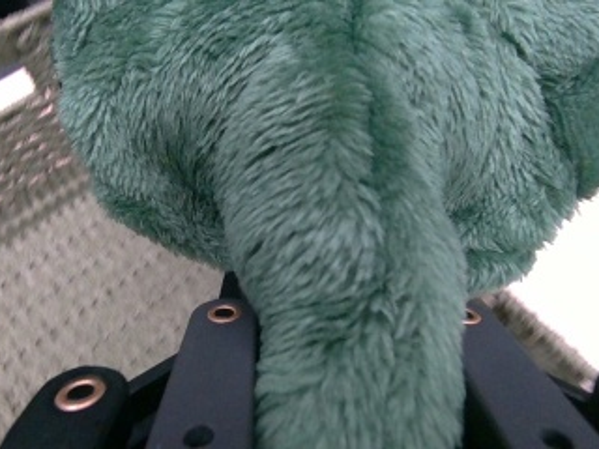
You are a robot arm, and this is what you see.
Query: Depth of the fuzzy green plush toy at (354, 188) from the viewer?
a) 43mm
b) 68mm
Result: b) 68mm
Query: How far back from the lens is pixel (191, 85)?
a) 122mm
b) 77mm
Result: b) 77mm
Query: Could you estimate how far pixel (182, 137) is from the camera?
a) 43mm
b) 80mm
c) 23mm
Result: b) 80mm
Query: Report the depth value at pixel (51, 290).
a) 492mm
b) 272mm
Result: b) 272mm
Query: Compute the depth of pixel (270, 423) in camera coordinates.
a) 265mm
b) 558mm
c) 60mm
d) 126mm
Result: c) 60mm
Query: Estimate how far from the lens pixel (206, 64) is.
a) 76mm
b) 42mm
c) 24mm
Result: a) 76mm
